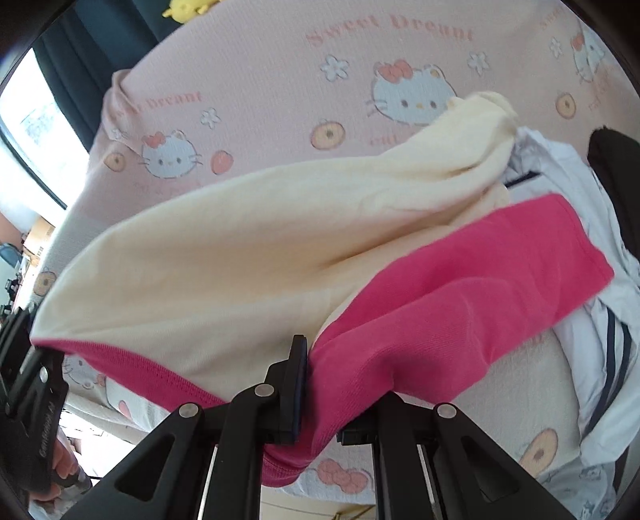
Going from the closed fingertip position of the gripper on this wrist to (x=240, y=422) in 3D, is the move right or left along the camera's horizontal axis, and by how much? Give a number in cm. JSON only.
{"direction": "left", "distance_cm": 2.5}

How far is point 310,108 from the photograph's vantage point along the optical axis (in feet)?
1.29

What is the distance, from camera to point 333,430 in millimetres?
71

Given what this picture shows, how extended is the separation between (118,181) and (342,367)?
0.77m

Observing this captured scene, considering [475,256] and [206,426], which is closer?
[206,426]

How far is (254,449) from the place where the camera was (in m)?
0.05

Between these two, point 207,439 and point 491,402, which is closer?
point 207,439

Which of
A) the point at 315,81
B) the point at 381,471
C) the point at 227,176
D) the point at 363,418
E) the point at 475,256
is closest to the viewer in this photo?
the point at 381,471

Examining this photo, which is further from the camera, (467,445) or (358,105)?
(358,105)

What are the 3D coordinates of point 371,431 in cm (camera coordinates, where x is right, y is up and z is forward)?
(1.6, -5.0, 6.6)

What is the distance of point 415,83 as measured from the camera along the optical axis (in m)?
0.35

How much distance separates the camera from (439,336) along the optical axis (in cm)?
9.4

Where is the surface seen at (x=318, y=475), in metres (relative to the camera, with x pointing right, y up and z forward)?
(-0.003, -0.195, 0.181)

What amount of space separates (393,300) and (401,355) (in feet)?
0.13

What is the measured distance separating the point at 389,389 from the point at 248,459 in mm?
54

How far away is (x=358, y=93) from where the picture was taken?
36.8 cm

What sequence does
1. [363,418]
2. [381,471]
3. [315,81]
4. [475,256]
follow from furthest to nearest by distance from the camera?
[315,81], [475,256], [363,418], [381,471]

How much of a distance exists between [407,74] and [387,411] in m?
0.53

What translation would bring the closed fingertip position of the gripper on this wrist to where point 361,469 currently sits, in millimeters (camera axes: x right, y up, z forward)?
(36, -143, 45)

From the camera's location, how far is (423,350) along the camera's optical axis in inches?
3.62

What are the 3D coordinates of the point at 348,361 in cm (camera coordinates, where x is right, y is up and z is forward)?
(1.0, -3.2, 8.8)

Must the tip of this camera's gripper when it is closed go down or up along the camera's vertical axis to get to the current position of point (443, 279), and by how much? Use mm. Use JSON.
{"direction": "up", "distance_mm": 34}

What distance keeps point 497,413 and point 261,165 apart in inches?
21.64

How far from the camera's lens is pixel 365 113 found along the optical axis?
0.38 metres

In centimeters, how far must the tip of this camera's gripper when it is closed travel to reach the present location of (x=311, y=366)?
3.2

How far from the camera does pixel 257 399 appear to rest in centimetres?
7.3

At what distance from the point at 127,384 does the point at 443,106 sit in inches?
22.94
